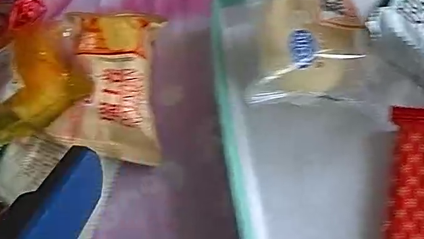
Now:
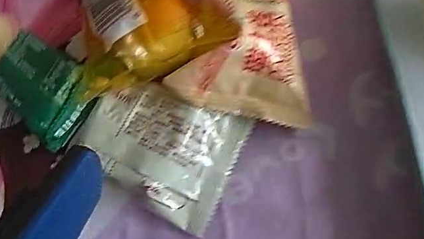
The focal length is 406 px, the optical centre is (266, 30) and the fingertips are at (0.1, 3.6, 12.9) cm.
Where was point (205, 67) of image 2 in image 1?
[71, 119]
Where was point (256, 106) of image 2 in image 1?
[116, 149]
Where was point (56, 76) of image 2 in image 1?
out of view
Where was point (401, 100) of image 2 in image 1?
[223, 142]
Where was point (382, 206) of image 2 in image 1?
[225, 231]
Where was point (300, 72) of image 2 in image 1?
[151, 118]
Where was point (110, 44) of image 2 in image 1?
out of view
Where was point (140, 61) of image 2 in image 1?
[24, 116]
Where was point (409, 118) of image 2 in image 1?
[228, 158]
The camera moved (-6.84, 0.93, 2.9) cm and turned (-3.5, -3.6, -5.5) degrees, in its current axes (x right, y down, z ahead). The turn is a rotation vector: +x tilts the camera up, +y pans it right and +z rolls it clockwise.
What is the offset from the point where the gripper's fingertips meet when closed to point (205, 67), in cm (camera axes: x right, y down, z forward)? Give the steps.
In image 1: (71, 119)
Lens distortion: too large to triangulate
Depth ≈ 17.5 cm
Right of the camera = (x - centre x) * depth / focal length = (205 - 266) * 17.5 / 406 = -2.6 cm
Down from the camera = (y - centre y) * depth / focal length = (67 - 30) * 17.5 / 406 = 1.6 cm
From the fingertips = (right, down, depth) - fingertips = (-2.6, 1.6, 17.5) - (0.1, 3.6, 12.9) = (-2.7, -2.0, 4.6) cm
Between the fingers? no
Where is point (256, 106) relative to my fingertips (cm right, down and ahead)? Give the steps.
In image 1: (116, 149)
Lens distortion: too large to triangulate
Depth ≈ 18.1 cm
Right of the camera = (x - centre x) * depth / focal length = (256 - 266) * 18.1 / 406 = -0.4 cm
Down from the camera = (y - centre y) * depth / focal length = (106 - 30) * 18.1 / 406 = 3.4 cm
From the fingertips = (right, down, depth) - fingertips = (-0.4, 3.4, 18.1) - (0.1, 3.6, 12.9) = (-0.5, -0.2, 5.2) cm
Between the fingers? no
